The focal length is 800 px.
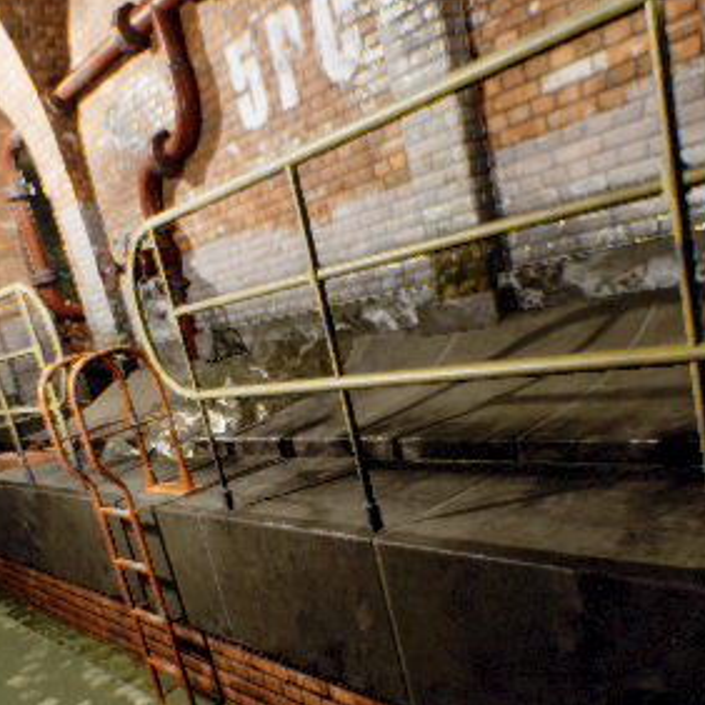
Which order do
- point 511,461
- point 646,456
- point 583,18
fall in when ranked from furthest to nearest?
point 511,461
point 646,456
point 583,18

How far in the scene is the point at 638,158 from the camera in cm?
428

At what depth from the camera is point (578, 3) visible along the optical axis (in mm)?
4358

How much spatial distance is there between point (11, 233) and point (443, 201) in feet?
30.2

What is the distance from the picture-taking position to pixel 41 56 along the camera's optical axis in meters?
8.12

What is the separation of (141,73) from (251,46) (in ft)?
5.29

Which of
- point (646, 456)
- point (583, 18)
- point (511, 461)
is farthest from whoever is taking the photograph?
point (511, 461)

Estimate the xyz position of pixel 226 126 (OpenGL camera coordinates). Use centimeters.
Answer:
(-102, 171, -667)

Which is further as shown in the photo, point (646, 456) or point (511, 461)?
point (511, 461)

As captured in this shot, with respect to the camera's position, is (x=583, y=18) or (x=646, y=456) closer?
(x=583, y=18)

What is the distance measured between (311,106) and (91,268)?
380 centimetres

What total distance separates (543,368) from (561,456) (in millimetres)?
1107

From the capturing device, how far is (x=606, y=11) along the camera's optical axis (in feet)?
6.13

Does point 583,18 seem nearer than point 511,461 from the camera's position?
Yes

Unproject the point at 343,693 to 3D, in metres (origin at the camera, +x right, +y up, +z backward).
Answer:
(-0.04, -1.48, -3.26)

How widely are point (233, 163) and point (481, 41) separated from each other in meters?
2.54

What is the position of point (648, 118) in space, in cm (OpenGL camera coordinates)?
(141, 107, -421)

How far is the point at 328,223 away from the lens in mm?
6046

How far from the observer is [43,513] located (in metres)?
5.42

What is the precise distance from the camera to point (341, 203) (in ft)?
19.4

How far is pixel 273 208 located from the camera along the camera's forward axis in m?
6.47

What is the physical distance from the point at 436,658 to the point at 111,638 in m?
3.46

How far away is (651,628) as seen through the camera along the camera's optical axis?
2005mm
